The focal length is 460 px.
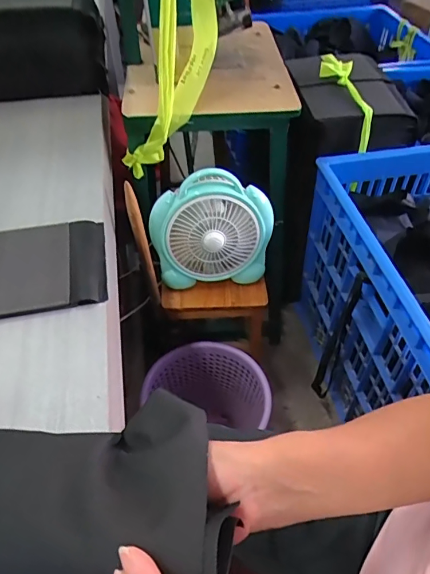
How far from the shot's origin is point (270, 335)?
1.367m

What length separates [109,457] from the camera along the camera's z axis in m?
0.303

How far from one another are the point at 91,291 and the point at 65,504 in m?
0.331

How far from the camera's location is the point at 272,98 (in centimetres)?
85.9

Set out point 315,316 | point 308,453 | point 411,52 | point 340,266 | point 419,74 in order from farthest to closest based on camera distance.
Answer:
point 411,52, point 419,74, point 315,316, point 340,266, point 308,453

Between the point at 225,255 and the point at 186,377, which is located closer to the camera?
the point at 225,255

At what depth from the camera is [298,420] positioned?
1.203 meters

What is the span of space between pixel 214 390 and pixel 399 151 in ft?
2.318

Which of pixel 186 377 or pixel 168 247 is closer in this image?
pixel 168 247

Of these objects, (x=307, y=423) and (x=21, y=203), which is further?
(x=307, y=423)

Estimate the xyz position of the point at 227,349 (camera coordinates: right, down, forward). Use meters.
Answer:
(0.029, 0.141, 1.034)

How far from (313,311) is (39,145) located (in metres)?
0.757

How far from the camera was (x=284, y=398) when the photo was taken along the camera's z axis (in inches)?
48.53

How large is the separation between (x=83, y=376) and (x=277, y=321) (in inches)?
39.11

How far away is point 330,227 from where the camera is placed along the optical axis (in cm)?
100.8

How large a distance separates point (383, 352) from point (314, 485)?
1.995 feet

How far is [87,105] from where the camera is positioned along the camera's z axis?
2.890 feet

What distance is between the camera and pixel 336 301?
1.057 metres

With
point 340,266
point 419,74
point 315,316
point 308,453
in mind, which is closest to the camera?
point 308,453

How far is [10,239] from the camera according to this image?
62.3 centimetres

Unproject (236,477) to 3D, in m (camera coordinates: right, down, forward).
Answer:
(0.013, 0.121, 0.290)

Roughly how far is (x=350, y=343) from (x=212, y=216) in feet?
1.393

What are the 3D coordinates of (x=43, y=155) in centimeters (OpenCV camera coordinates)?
(-28.9, -22.1, 77.4)
